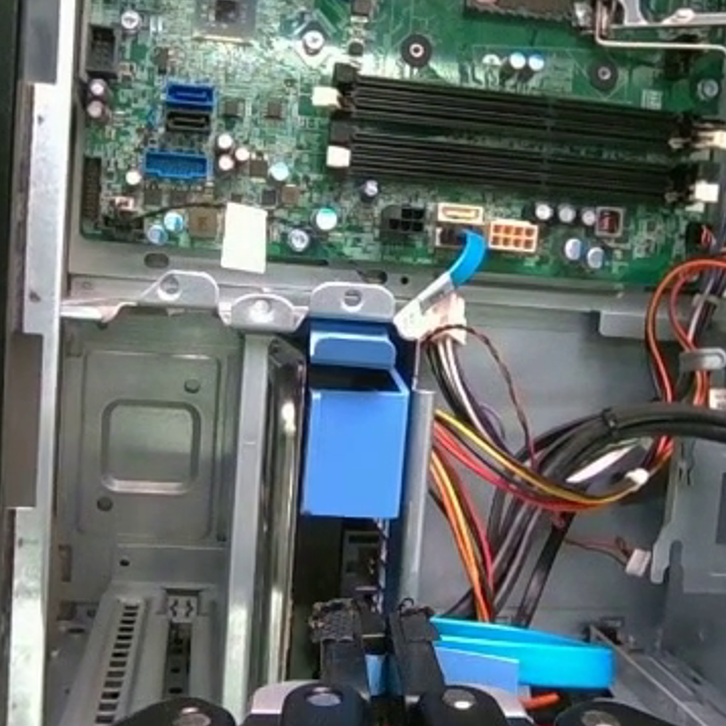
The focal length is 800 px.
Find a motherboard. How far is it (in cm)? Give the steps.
Location: (341, 43)
Edge pixels: (87, 30), (720, 71)
Size in pixels = sqrt((720 - 87)^2 + (71 - 30)^2) = 634 px
True size ≈ 24.3 cm
Distance = focal length * true size / size in pixels = 800 * 24.3 / 634 = 30.7 cm
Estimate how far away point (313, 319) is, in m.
0.16
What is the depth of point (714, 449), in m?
0.28
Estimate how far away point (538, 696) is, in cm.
16.7
